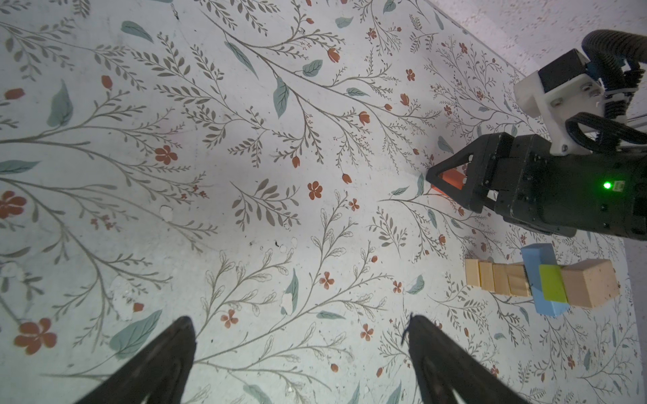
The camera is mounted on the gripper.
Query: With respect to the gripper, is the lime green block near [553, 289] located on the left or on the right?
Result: Right
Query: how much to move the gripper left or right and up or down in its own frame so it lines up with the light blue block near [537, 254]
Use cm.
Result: Right 22.8 centimetres; down 5.6 centimetres
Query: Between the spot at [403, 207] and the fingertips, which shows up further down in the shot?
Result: The fingertips
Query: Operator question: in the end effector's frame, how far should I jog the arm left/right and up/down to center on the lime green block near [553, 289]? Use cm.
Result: Right 22.2 centimetres; down 7.0 centimetres
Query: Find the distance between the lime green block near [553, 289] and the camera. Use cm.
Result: Approximately 20.2 centimetres
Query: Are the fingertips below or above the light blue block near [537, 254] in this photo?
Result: Below
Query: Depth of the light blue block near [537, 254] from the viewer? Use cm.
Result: Approximately 22.1 centimetres
